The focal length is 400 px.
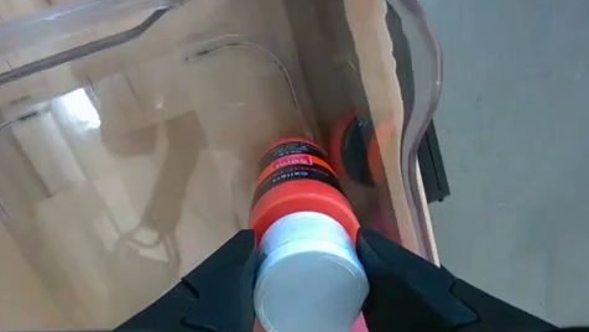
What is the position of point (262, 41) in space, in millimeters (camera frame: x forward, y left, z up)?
(178, 14, 54)

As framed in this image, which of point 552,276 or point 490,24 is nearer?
point 490,24

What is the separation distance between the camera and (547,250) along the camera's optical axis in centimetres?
135.3

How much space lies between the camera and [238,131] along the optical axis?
0.187 m

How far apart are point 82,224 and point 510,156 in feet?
4.187

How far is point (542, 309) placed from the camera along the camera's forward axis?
4.665ft

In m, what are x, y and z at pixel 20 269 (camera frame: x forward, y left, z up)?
(0.183, 0.131, -0.049)

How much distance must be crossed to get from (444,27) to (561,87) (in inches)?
16.52

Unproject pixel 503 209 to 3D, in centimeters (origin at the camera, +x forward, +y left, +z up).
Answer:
(126.9, -64.6, -13.7)

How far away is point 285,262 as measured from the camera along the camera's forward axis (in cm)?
8.8

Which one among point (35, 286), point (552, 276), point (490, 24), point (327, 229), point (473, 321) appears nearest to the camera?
point (473, 321)

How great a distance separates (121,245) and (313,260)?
136 millimetres

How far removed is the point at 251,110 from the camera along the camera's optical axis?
0.608 feet

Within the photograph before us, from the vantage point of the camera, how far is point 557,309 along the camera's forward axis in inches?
56.57

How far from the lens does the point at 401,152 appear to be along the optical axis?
19.0 centimetres

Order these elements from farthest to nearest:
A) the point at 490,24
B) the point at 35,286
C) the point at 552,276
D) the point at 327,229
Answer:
the point at 552,276, the point at 490,24, the point at 35,286, the point at 327,229

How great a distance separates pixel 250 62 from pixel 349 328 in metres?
0.124

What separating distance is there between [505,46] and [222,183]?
1157 millimetres

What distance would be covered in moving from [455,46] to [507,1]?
0.176 metres

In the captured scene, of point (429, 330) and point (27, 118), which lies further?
point (27, 118)

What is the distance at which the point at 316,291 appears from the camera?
90 millimetres

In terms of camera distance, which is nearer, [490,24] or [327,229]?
[327,229]

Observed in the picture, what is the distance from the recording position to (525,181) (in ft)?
4.125
